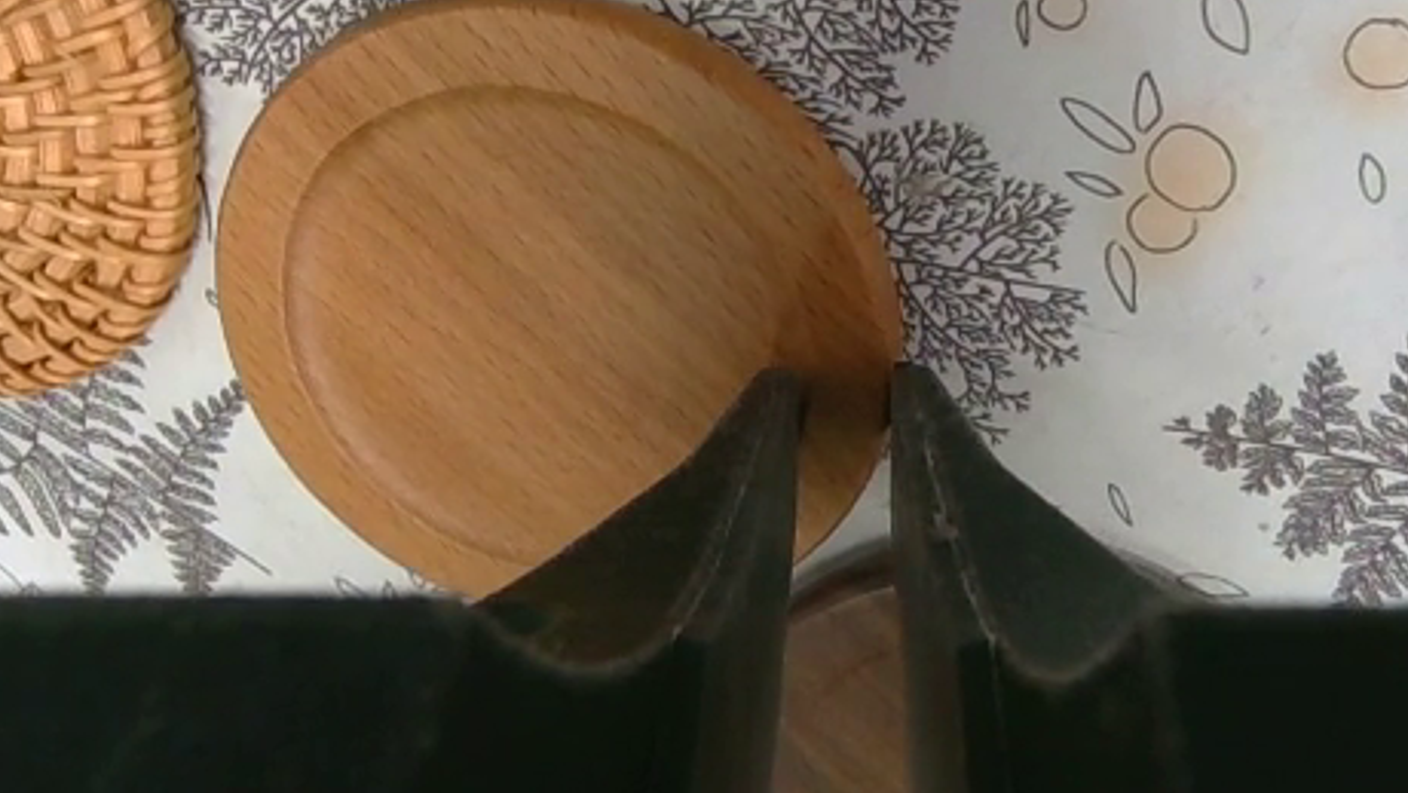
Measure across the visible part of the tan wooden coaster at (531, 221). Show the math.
Physical size ≈ 8.6 cm
Edge pixels: (228, 329), (877, 238)
Size in pixels = √((877 − 228)² + (329 − 238)²) = 655 px
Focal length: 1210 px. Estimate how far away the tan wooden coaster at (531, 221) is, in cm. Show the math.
Depth = focal length × physical size ÷ size in pixels = 1210 × 8.6 ÷ 655 = 15.9 cm
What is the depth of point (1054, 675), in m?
0.043
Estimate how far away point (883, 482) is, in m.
0.163
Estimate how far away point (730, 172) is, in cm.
14.2
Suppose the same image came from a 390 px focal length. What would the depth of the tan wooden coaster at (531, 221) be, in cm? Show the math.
Depth = focal length × physical size ÷ size in pixels = 390 × 8.6 ÷ 655 = 5.1 cm
